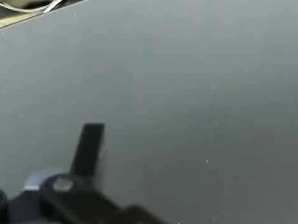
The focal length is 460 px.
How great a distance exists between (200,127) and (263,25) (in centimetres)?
11.8

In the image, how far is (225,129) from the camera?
1.512 ft

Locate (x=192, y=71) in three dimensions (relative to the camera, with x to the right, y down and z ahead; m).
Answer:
(0.042, -0.040, 0.451)

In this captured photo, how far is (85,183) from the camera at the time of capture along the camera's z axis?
11.9cm

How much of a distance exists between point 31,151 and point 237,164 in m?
0.20

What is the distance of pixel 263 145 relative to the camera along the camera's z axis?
1.528 feet

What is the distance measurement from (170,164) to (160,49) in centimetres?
11.4

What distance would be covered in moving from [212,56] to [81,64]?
0.13 m

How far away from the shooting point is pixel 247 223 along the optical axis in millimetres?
476

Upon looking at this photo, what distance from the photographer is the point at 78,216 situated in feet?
0.34

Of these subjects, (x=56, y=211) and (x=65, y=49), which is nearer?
(x=56, y=211)

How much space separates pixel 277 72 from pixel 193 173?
13.1 centimetres

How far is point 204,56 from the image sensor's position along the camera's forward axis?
1.475ft

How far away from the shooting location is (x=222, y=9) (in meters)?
0.44

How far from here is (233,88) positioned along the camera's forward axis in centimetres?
45.6

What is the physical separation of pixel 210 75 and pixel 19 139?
0.20 meters

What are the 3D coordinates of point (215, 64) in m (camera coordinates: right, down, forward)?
(0.065, -0.047, 0.451)

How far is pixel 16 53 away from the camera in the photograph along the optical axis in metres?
0.44

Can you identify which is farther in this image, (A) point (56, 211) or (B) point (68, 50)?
(B) point (68, 50)

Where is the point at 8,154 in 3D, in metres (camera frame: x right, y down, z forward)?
(-0.136, 0.041, 0.450)
